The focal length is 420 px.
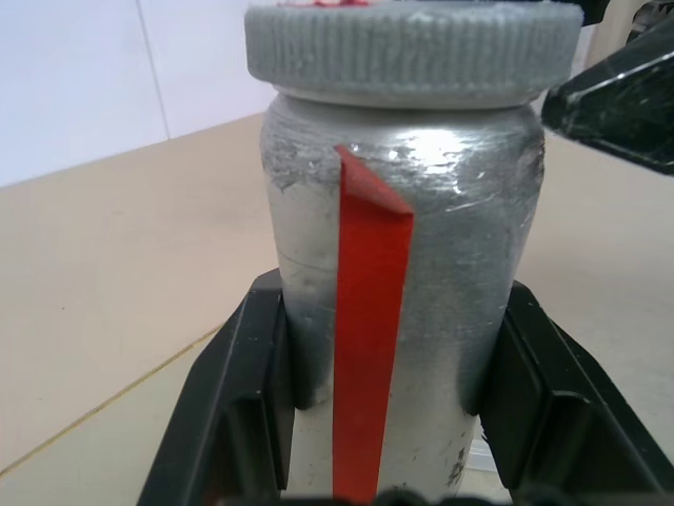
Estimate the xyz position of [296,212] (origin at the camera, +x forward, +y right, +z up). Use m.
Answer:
(0.061, -0.006, 0.006)

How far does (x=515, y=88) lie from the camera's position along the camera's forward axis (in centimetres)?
5.3

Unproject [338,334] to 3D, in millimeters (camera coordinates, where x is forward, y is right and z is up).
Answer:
(62, 0, -12)

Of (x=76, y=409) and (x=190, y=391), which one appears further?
(x=76, y=409)

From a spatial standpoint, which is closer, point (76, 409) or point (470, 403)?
point (470, 403)

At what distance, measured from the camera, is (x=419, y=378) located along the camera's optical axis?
6.8 centimetres

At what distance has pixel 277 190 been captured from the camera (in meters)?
0.063

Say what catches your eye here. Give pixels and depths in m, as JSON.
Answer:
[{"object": "jar", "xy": [399, 296], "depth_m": 0.059}]

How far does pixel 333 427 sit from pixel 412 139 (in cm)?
5.0

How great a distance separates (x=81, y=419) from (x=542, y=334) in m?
0.263

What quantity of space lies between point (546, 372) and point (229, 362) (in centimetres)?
4.7

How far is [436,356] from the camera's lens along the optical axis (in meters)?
0.066

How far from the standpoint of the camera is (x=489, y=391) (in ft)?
0.253

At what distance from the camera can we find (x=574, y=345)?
0.067 meters

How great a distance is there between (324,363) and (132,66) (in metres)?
0.610

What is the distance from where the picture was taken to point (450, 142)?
55 millimetres

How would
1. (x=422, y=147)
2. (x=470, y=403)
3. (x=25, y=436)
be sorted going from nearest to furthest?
1. (x=422, y=147)
2. (x=470, y=403)
3. (x=25, y=436)

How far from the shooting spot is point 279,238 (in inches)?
2.64
